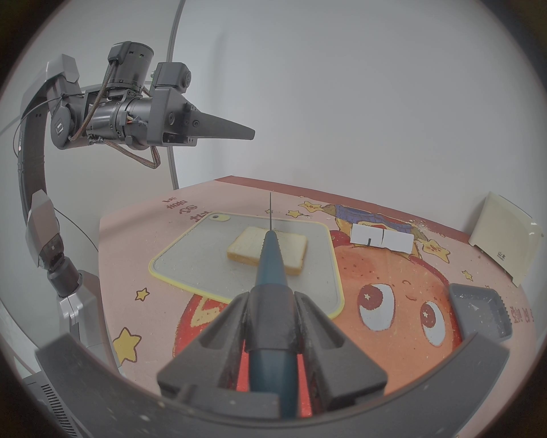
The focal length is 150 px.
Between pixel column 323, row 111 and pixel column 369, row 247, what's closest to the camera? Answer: pixel column 369, row 247
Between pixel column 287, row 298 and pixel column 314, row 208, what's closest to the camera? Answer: pixel column 287, row 298
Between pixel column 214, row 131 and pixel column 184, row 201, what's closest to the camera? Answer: pixel column 214, row 131
